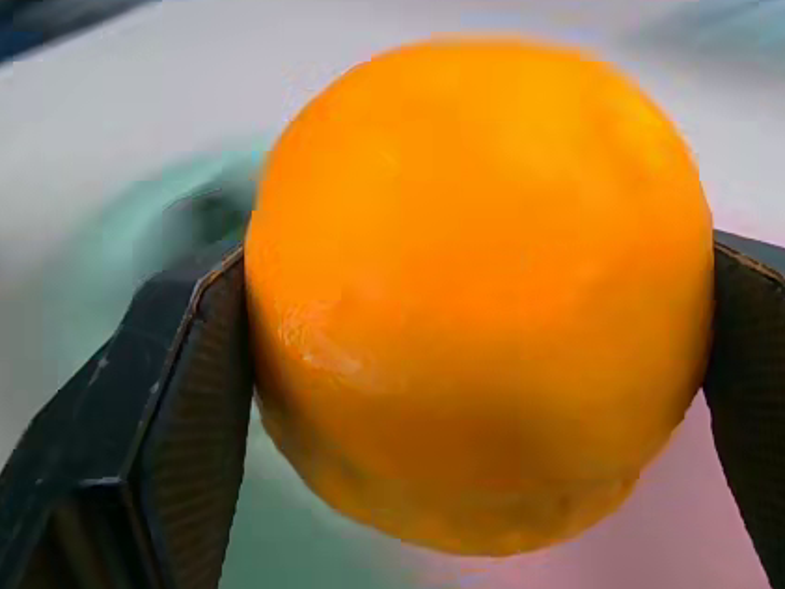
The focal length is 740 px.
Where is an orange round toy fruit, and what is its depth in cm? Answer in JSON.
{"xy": [478, 248], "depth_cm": 7.5}
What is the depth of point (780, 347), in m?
0.073
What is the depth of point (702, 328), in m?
0.083
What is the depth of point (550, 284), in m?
0.074
